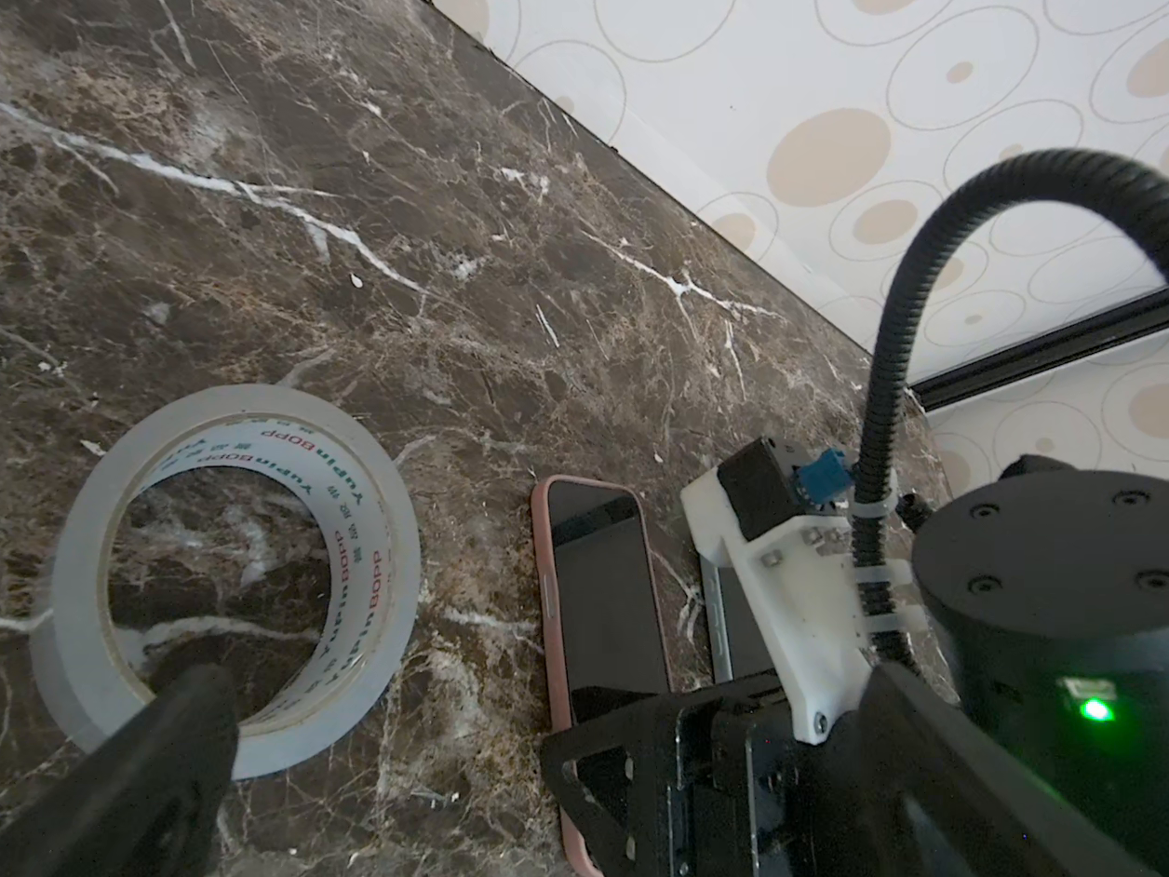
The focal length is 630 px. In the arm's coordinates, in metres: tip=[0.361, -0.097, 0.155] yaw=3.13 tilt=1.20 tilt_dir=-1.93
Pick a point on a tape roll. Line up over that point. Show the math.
Tape roll: pixel (272, 431)
Where the gripper would land: (281, 741)
Offset right in the picture ≈ -0.018 m
Offset up in the picture ≈ 0.078 m
Picture right, in the arm's axes = (cos(yaw), sin(yaw)) = (cos(3.13), sin(3.13)) = (-1.000, 0.012)
Picture up, in the arm's axes = (-sin(yaw), cos(yaw)) = (-0.012, -1.000)
Move = offset right * picture right + offset up * picture up = -0.018 * (-1.000, 0.012) + 0.078 * (-0.012, -1.000) = (0.017, -0.078) m
New position = tip + move = (0.361, -0.097) + (0.017, -0.078) = (0.378, -0.175) m
Length of the move = sqrt(0.017^2 + (-0.078)^2) = 0.080 m
Lined up already (within 0.02 m)? 0.080 >= 0.02, so no
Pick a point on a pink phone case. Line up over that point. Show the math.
Pink phone case: pixel (539, 497)
Where the gripper would land: (281, 741)
Offset right in the picture ≈ 0.120 m
Offset up in the picture ≈ 0.102 m
Picture right, in the arm's axes = (cos(yaw), sin(yaw)) = (cos(3.13), sin(3.13)) = (-1.000, 0.012)
Picture up, in the arm's axes = (-sin(yaw), cos(yaw)) = (-0.012, -1.000)
Move = offset right * picture right + offset up * picture up = 0.120 * (-1.000, 0.012) + 0.102 * (-0.012, -1.000) = (-0.121, -0.101) m
New position = tip + move = (0.361, -0.097) + (-0.121, -0.101) = (0.240, -0.198) m
Length of the move = sqrt((-0.121)^2 + (-0.101)^2) = 0.158 m
Lined up already (within 0.02 m)? 0.158 >= 0.02, so no
